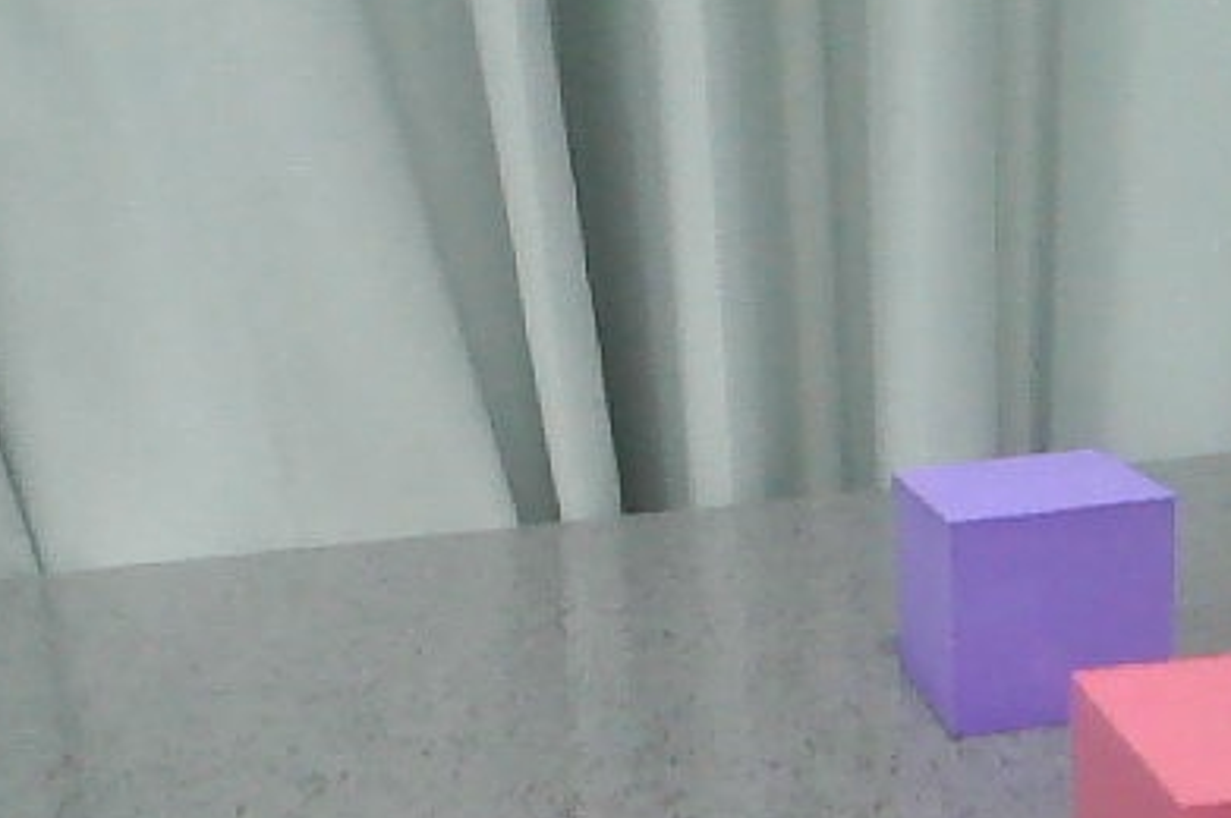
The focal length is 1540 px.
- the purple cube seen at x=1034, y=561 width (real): 7.7 cm
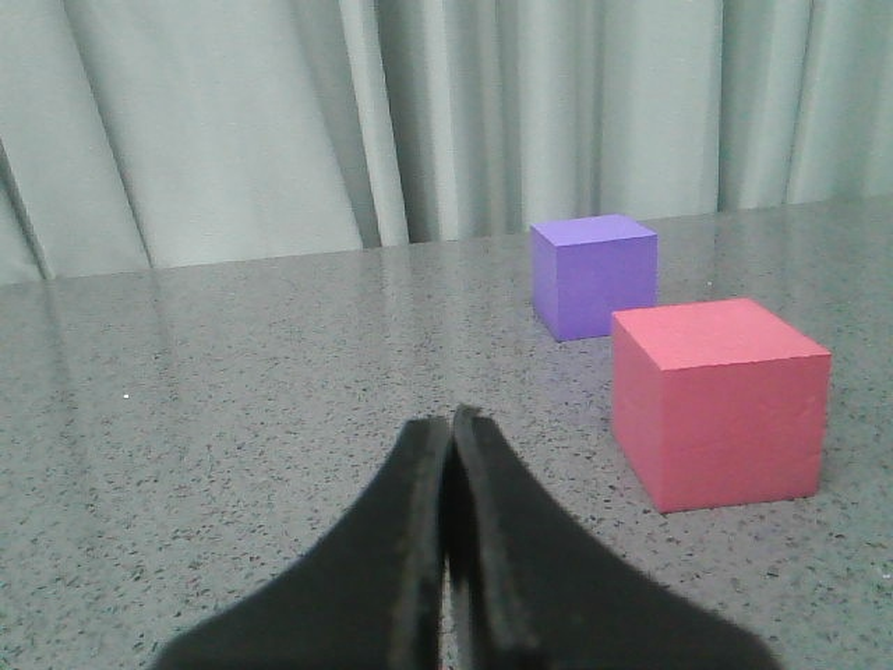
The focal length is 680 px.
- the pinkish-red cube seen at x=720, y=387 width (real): 8.2 cm
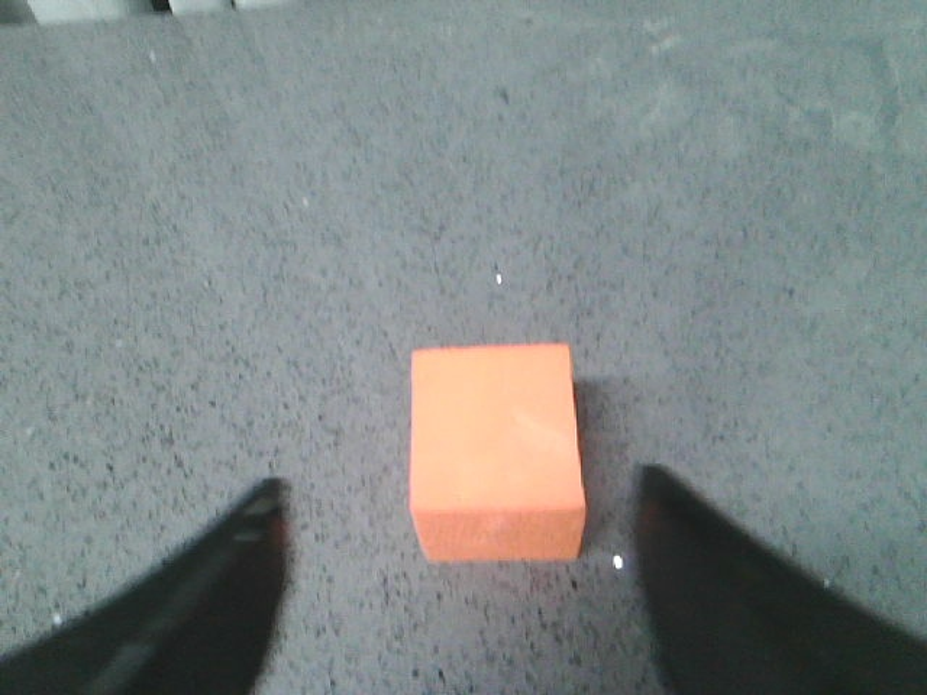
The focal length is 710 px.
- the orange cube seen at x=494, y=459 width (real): 5.8 cm
